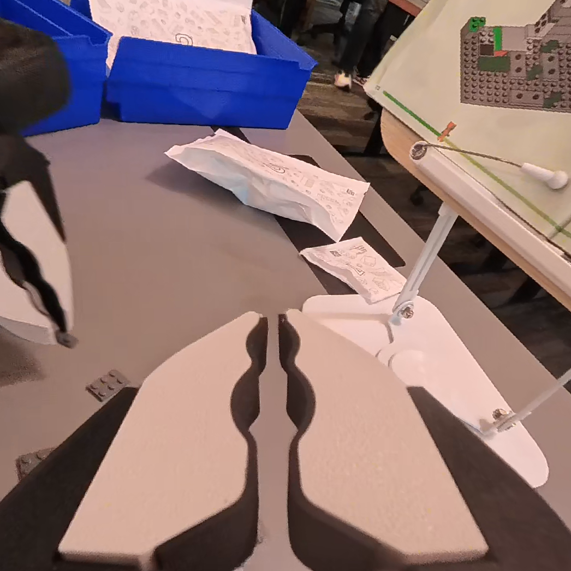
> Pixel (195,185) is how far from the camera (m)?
Roughly 0.544 meters.
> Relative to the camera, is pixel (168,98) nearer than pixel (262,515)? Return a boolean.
False
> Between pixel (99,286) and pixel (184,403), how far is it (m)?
Roughly 0.321 meters.
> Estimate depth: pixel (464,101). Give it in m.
Roughly 0.326 meters.
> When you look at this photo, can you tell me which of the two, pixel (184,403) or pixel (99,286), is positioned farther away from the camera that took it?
Pixel (99,286).
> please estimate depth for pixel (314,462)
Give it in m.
Roughly 0.075 meters.
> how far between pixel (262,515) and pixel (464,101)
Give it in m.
Roughly 0.311 meters.
